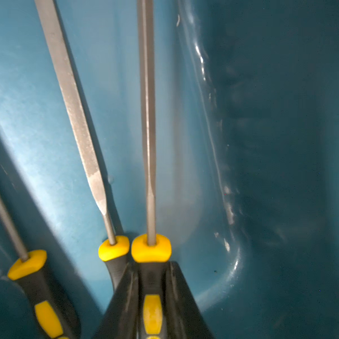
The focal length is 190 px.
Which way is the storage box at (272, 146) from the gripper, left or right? Right.
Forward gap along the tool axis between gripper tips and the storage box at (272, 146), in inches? Around 0.7 inches.
